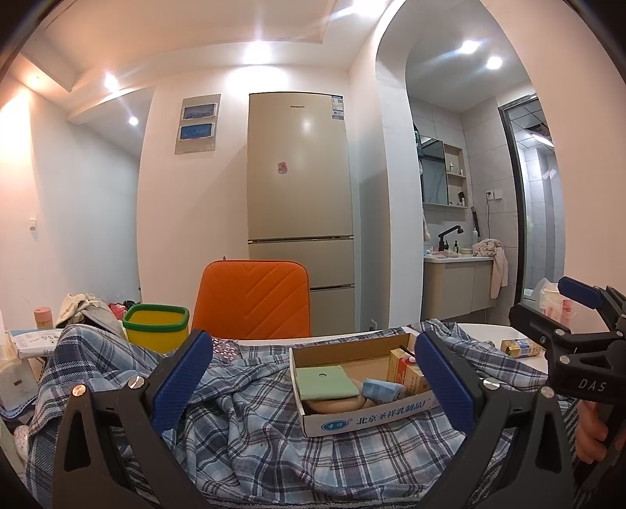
**Question:** I'd like the distance from the camera to the rumpled blue plaid shirt seen at (250, 439). [centimetres]
**Answer:** 20.6

**Question:** What's the as-the-crow-flies distance from the shallow brown cardboard box seen at (368, 417) to the pale blue packet seen at (382, 390)? [centimetres]
**Answer:** 3.9

**Question:** What's the camera's distance to the flat green snap pouch seen at (326, 382)? [centimetres]
**Answer:** 28.2

